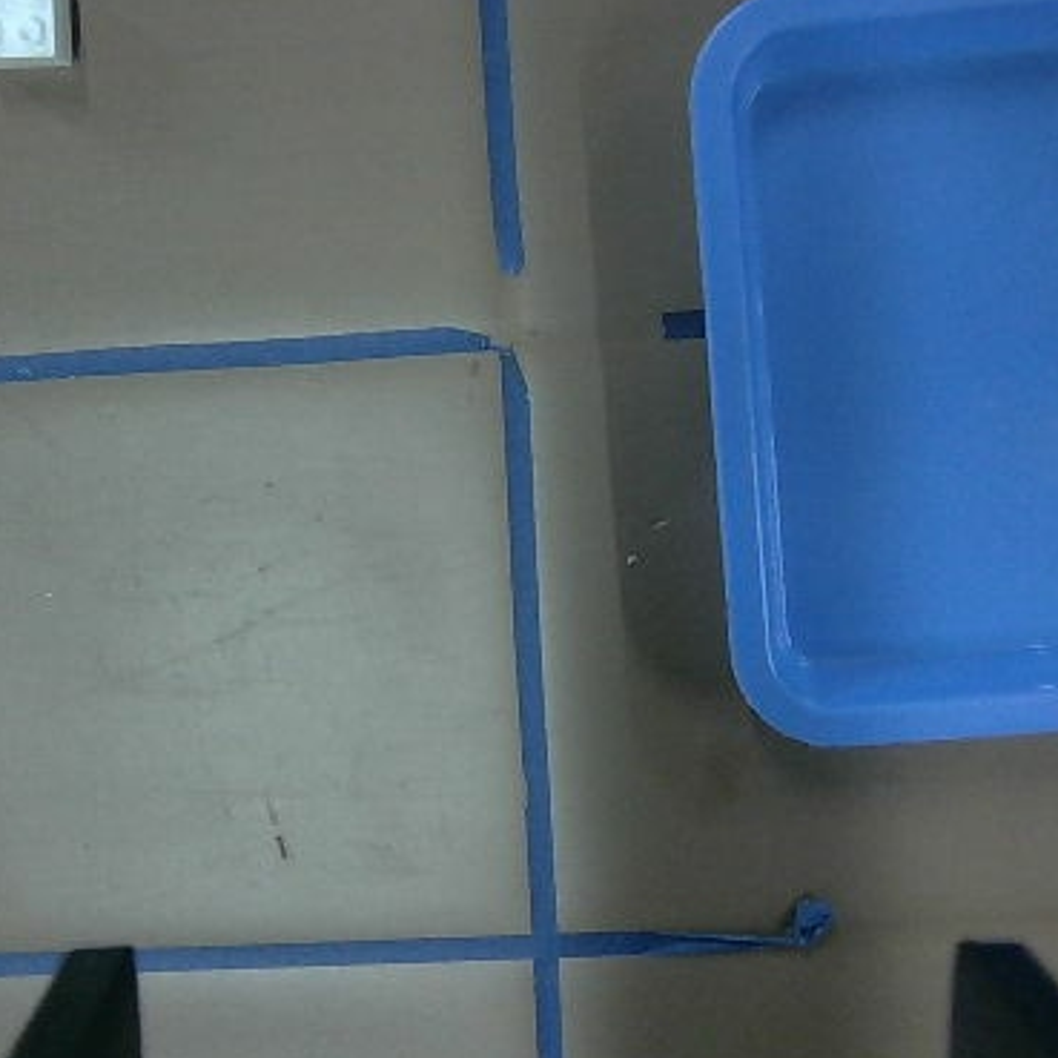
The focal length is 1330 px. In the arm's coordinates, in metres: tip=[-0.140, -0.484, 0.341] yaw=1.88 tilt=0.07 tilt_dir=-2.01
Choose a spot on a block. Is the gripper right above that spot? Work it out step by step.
Block: pixel (18, 15)
Going straight down, the gripper lands at: (536, 570)
Error right in the picture ≈ -0.183 m
Error up in the picture ≈ 0.210 m
Picture right, in the arm's axes = (cos(yaw), sin(yaw)) = (cos(1.88), sin(1.88)) = (-0.304, 0.953)
Picture up, in the arm's axes = (-sin(yaw), cos(yaw)) = (-0.953, -0.304)
Move = error right × picture right + error up × picture up = -0.183 × (-0.304, 0.953) + 0.210 × (-0.953, -0.304) = (-0.144, -0.238) m
Goal = tip + move = (-0.140, -0.484) + (-0.144, -0.238) = (-0.284, -0.722) m
Distance to move = √((-0.144)² + (-0.238)²) = 0.278 m
Lined up (within 0.02 m)? 0.278 ≥ 0.02, so no
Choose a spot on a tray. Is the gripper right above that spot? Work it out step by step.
Tray: pixel (744, 362)
Going straight down, the gripper lands at: (536, 570)
Error right in the picture ≈ 0.074 m
Error up in the picture ≈ 0.077 m
Picture right, in the arm's axes = (cos(yaw), sin(yaw)) = (cos(1.88), sin(1.88)) = (-0.304, 0.953)
Picture up, in the arm's axes = (-sin(yaw), cos(yaw)) = (-0.953, -0.304)
Move = error right × picture right + error up × picture up = 0.074 × (-0.304, 0.953) + 0.077 × (-0.953, -0.304) = (-0.096, 0.047) m
Goal = tip + move = (-0.140, -0.484) + (-0.096, 0.047) = (-0.236, -0.437) m
Distance to move = √((-0.096)² + 0.047²) = 0.107 m
Lined up (within 0.02 m)? 0.107 ≥ 0.02, so no
